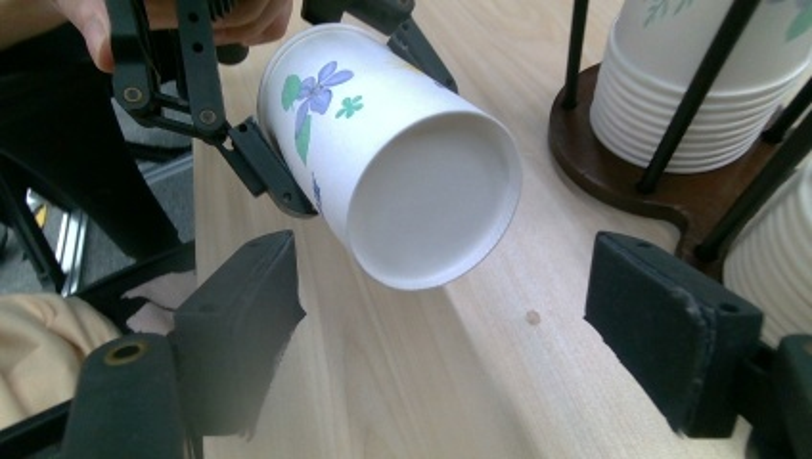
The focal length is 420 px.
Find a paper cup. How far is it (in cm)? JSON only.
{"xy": [405, 163], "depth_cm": 10.1}
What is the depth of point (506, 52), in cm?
27.8
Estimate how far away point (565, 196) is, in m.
0.209
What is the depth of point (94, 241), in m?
1.234
